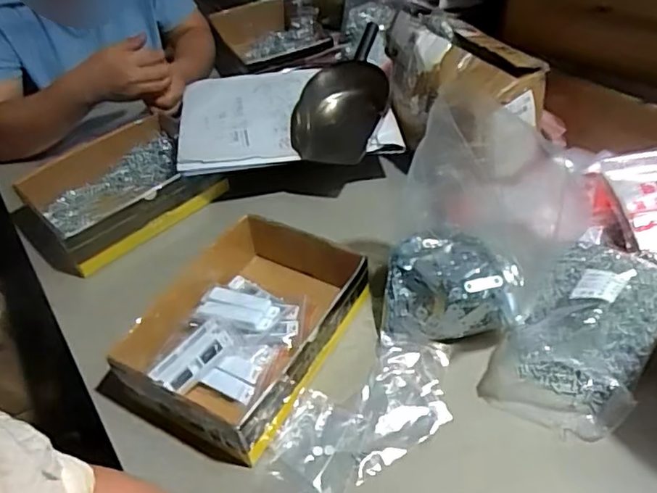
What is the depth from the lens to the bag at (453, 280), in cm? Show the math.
Edge pixels: (386, 284), (523, 284)
True span across the view: about 15.7 cm
Span in the image = 523 - 386 = 137 px
Focal length: about 580 px
Depth = focal length * true span / span in the image = 580 * 15.7 / 137 = 66.5 cm
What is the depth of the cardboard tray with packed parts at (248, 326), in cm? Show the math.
Edge pixels: (304, 230), (170, 434)
True span across the view: about 27.4 cm
Span in the image = sqrt((304 - 170)^2 + (434 - 230)^2) = 244 px
Depth = focal length * true span / span in the image = 580 * 27.4 / 244 = 65.1 cm
